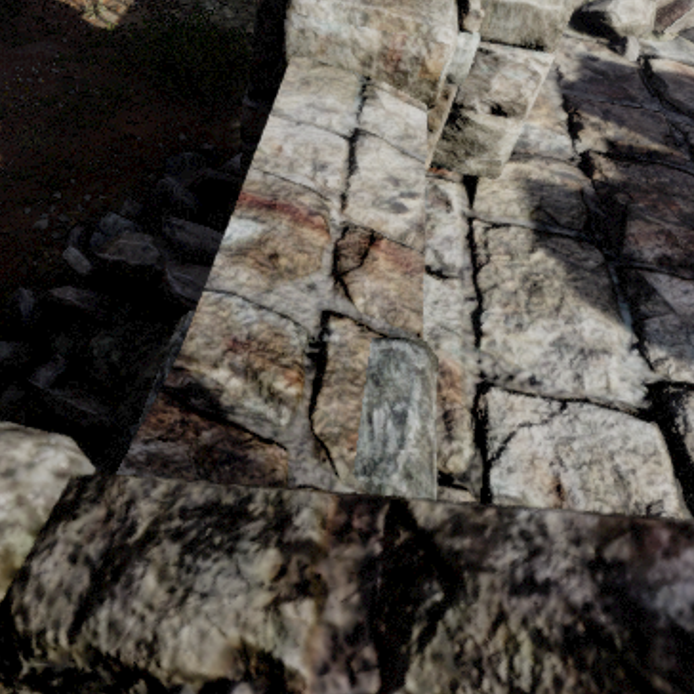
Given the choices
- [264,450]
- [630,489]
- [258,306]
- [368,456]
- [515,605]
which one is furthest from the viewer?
[630,489]

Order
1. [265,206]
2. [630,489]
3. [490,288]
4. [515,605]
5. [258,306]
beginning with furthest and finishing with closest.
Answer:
[490,288], [630,489], [265,206], [258,306], [515,605]

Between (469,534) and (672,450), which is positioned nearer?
(469,534)

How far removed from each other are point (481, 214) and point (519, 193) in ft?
1.44

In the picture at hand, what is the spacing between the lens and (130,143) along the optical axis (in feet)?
23.2

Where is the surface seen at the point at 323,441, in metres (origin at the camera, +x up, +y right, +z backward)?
(-0.26, -0.08, -1.78)

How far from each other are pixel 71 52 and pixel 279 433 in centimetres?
876

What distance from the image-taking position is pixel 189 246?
17.7 ft

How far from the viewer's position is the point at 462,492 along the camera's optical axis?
282cm

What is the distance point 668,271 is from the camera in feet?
13.5

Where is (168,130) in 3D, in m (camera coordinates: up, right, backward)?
(2.78, -2.29, -7.34)

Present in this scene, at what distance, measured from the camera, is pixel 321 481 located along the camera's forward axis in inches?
65.5

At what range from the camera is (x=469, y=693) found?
0.49 m

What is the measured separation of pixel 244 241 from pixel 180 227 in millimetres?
3611

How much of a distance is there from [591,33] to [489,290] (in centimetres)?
446

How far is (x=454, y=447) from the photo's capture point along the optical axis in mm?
2956

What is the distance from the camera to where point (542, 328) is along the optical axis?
3562 millimetres

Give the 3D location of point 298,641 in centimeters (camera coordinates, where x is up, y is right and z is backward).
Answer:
(-24, -4, -53)

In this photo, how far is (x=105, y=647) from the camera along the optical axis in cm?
53

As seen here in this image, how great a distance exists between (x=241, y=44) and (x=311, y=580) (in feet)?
32.0

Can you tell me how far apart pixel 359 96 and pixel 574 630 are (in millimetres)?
2888

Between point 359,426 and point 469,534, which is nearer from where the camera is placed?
point 469,534
